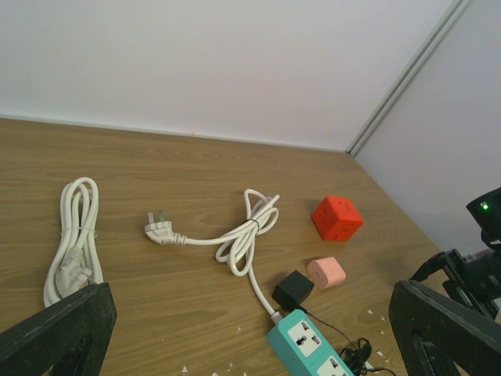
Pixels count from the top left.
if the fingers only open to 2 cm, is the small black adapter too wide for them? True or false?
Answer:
true
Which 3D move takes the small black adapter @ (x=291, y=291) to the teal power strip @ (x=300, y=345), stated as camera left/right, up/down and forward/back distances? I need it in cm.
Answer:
0.3 cm right, 4.3 cm down and 5.5 cm back
